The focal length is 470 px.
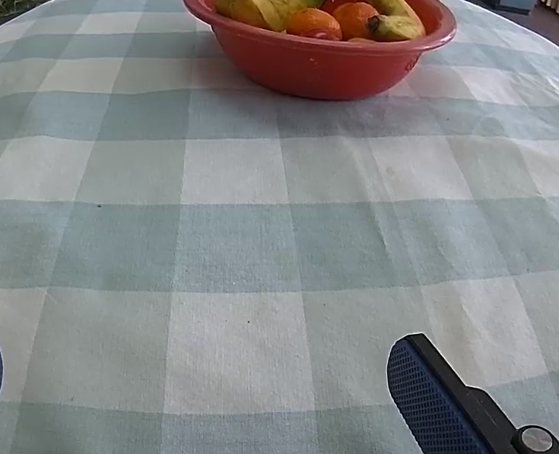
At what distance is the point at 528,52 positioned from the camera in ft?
1.281

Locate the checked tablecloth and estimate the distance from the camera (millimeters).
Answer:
[209,249], 194 millimeters

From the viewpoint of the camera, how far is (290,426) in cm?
14.5

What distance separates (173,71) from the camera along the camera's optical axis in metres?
0.298

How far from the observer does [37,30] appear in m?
0.341

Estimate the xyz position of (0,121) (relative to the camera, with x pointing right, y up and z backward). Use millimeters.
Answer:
(-169, 65, -245)

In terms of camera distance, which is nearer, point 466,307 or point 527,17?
point 466,307

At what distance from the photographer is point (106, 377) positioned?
0.148 m

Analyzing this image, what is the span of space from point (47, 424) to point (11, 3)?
204.5 cm

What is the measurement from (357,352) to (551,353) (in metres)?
0.087

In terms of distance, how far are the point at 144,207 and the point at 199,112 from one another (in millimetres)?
83

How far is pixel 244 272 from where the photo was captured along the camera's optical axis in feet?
0.616

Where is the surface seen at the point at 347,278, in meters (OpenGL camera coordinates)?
(0.028, -0.021, -0.190)

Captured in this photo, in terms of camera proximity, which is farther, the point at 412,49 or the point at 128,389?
the point at 412,49

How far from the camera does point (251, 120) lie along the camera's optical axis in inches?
10.34

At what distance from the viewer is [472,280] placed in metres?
0.194

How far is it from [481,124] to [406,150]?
71 millimetres

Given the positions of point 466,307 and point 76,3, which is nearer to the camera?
point 466,307
